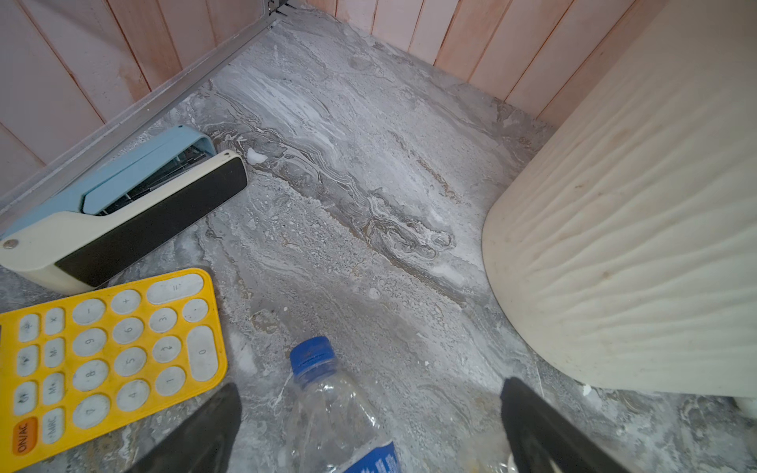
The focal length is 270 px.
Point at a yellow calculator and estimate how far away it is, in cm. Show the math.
Position in the image: (106, 355)
Endpoints: (85, 293), (119, 428)
Apparent size = sqrt((119 - 85)^2 + (428 - 293)^2) = 139 px
Physical size ≈ 8.7 cm
Distance = focal length * physical size / apparent size = 270 * 8.7 / 139 = 16.9 cm
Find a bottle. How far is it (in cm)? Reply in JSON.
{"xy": [337, 439], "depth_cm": 18.6}
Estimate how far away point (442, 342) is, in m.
0.236
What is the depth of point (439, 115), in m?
0.377
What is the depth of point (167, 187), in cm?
19.9
